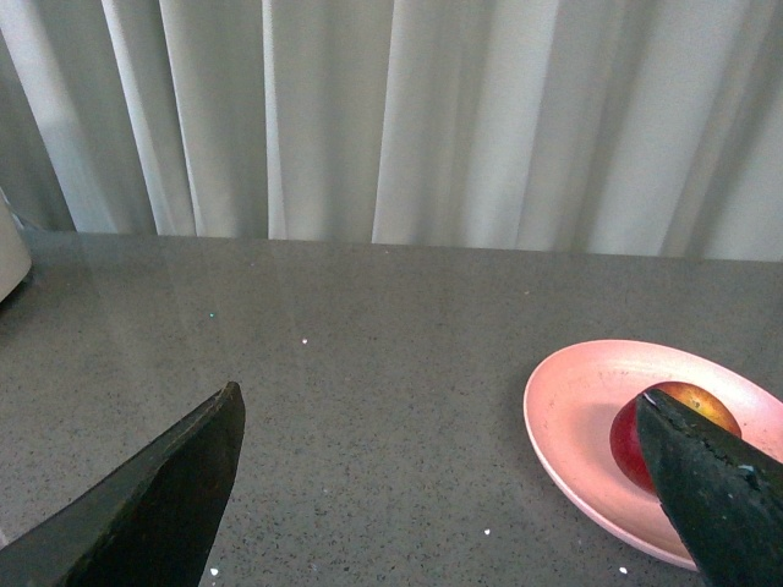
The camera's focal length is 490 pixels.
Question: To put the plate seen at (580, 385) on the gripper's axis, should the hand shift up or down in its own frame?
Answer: Down.

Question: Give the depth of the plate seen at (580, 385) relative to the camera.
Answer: 45.7 cm.

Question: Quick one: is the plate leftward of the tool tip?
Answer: No.

